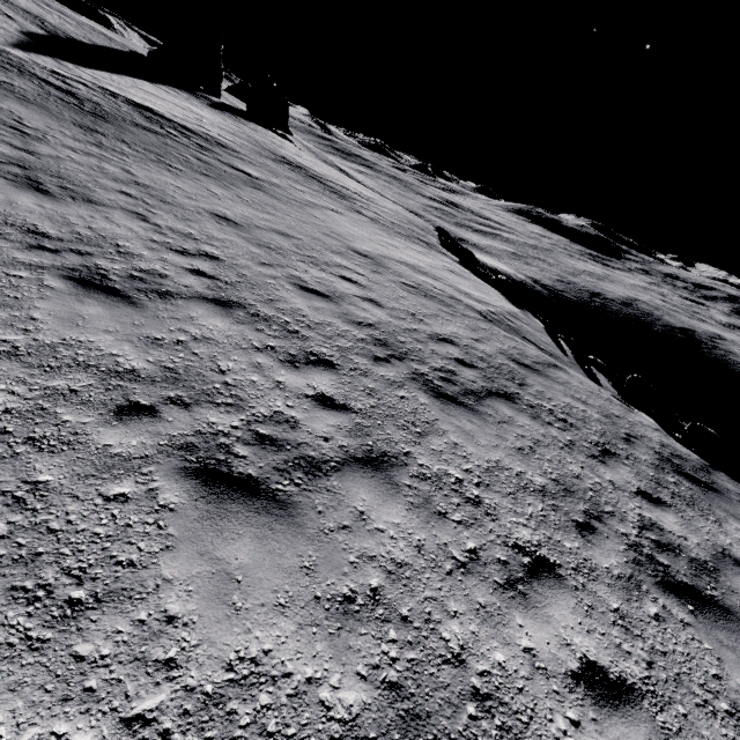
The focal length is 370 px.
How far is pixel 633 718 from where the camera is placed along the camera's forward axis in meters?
3.20

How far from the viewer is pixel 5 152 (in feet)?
27.5

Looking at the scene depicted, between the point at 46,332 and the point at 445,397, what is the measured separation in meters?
5.82

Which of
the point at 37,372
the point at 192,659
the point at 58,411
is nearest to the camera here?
the point at 192,659

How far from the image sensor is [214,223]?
32.7ft

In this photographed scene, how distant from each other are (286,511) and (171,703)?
156 cm

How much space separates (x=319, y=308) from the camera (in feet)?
26.2

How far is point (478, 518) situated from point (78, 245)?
25.6 feet

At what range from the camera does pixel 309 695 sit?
2.54m

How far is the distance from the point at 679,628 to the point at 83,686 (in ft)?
18.7

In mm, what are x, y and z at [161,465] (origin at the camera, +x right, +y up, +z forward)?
(-2007, -917, 3559)

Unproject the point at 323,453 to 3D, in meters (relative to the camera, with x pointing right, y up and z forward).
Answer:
(-0.56, -1.01, 4.46)

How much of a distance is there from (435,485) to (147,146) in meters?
16.0

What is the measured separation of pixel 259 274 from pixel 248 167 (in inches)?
521

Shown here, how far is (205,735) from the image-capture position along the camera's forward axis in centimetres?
219

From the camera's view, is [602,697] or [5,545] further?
[602,697]

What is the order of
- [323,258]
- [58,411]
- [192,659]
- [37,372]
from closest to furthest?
[192,659] → [58,411] → [37,372] → [323,258]

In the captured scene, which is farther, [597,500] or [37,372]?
[597,500]

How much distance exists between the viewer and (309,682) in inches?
102

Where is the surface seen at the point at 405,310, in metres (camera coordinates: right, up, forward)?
(0.94, 1.59, 9.91)

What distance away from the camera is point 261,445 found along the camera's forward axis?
4.21 metres

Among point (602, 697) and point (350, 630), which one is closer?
point (350, 630)

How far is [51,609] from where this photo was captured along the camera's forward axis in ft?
7.94
